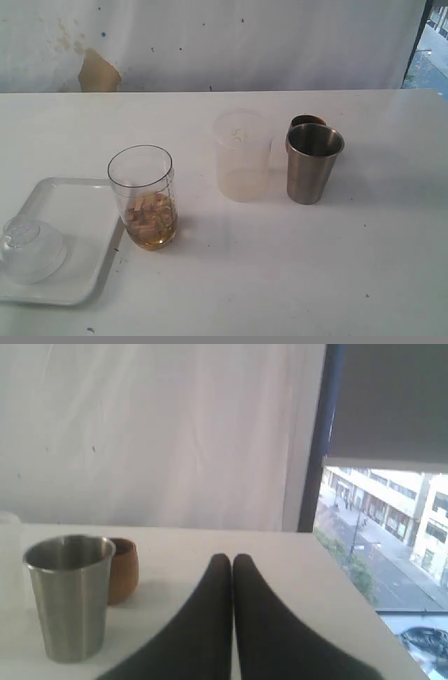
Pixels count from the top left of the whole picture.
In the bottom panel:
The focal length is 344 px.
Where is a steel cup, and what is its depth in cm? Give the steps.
Pixel: (69, 597)
Edge pixels: (33, 593), (107, 603)
Apparent size = sqrt((107 - 33)**2 + (603 - 593)**2) = 75 px
Real size ~ 8.5 cm
Depth = focal length * real size / apparent size = 344 * 8.5 / 75 = 39.0 cm
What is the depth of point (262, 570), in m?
0.666
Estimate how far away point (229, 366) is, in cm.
78.3
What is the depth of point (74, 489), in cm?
81.7
